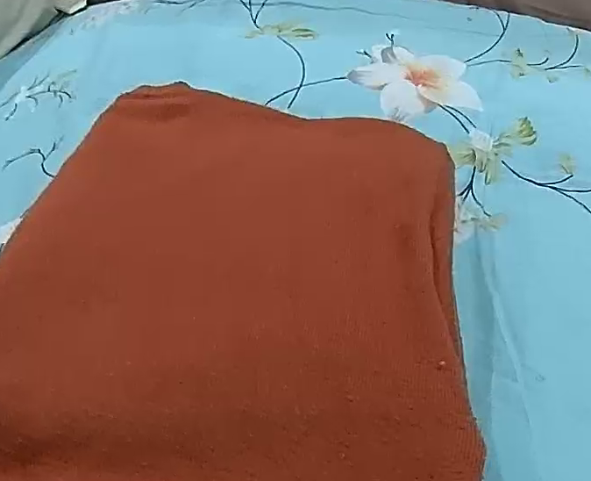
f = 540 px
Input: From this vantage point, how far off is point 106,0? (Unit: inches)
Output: 25.9 in
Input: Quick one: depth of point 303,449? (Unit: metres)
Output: 0.171 m
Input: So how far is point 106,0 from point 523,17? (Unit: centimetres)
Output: 51.4 cm
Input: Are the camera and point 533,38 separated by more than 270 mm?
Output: Yes
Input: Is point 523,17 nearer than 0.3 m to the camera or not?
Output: No
